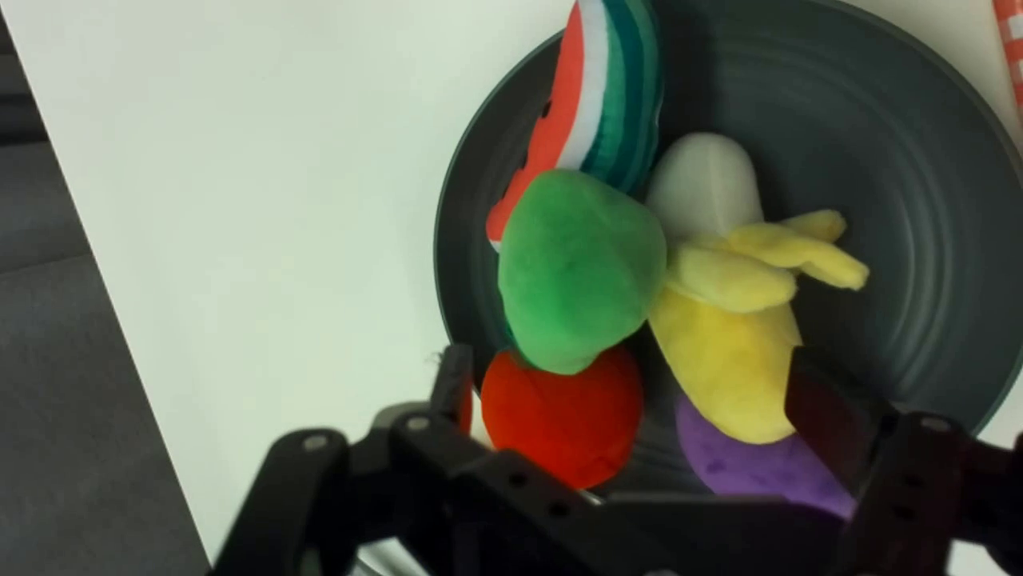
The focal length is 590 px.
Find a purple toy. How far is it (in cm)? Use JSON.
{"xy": [760, 464], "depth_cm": 24.1}
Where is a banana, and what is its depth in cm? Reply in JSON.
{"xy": [723, 352], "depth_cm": 21.5}
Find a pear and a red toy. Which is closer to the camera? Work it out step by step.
Pear: pixel (579, 267), depth ≈ 19.4 cm
Red toy: pixel (563, 416), depth ≈ 26.9 cm
Depths: 19.4 < 26.9
Answer: pear
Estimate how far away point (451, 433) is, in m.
0.113
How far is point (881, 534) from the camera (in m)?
0.078
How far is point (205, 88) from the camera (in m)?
0.377
